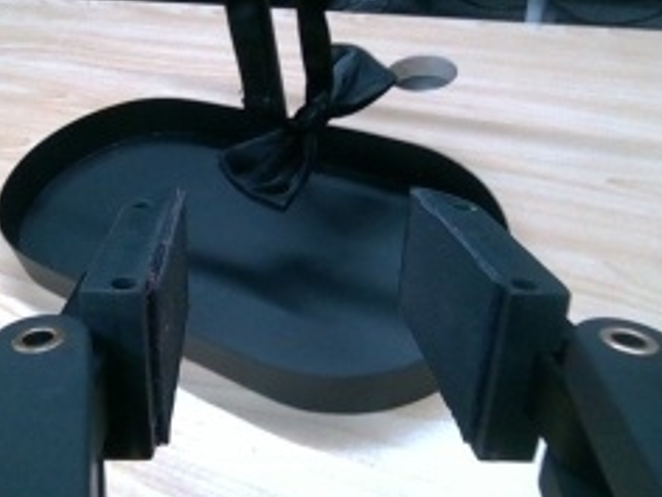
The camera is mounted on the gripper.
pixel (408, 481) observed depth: 24.2 cm.
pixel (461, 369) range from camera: 8.6 cm.
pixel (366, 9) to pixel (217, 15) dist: 143.0 cm.
